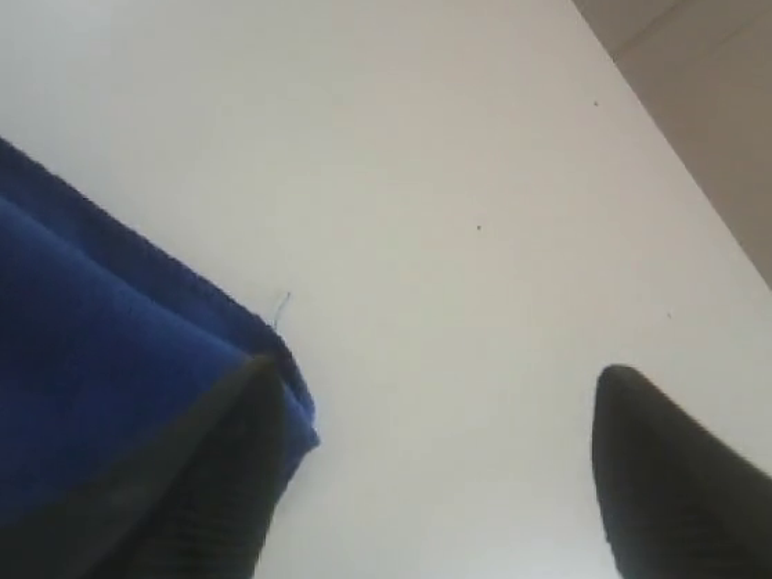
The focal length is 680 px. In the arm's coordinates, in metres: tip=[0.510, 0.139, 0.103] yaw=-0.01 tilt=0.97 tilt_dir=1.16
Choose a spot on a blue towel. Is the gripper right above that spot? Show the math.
Blue towel: pixel (118, 337)
Spot straight below the gripper: (260, 483)
Gap right in the image: about -0.045 m
Gap up in the image: about 0.032 m
Image right, in the arm's axes = (cos(yaw), sin(yaw)) = (cos(-0.01), sin(-0.01)) = (1.000, -0.010)
Image up, in the arm's axes = (-sin(yaw), cos(yaw)) = (0.010, 1.000)
Move = gap right * image right + gap up * image up = -0.045 * (1.000, -0.010) + 0.032 * (0.010, 1.000) = (-0.045, 0.032) m
New position = tip + move = (0.510, 0.139) + (-0.045, 0.032) = (0.465, 0.171) m
Length of the move = sqrt((-0.045)^2 + 0.032^2) = 0.055 m
Lined up (within 0.02 m)? 0.055 >= 0.02, so no
